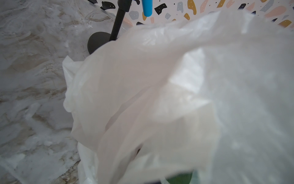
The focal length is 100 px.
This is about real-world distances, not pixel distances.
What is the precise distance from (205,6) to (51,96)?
56.8 cm

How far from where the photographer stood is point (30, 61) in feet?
0.682

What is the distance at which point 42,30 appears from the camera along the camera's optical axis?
23.9cm

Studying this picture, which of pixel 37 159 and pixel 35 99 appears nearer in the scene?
pixel 37 159

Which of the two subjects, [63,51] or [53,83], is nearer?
[53,83]

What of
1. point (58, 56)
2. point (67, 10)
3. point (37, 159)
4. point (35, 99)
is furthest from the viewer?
point (67, 10)

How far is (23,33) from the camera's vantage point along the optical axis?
0.715 ft

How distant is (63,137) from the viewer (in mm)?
194

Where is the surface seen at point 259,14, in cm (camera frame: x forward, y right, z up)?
(42.7, 47.4, 31.7)

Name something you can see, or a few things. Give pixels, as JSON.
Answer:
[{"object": "bag", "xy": [159, 79]}]

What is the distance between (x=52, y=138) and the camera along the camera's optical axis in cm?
18.6

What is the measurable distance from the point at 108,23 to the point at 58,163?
1.274 ft

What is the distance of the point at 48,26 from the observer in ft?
0.818

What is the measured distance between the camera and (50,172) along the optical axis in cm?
17.0

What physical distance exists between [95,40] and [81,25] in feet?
0.221

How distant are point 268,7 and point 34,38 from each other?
779mm

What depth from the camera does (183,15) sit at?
1.392ft

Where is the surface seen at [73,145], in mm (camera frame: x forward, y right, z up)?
(198, -139, -88)
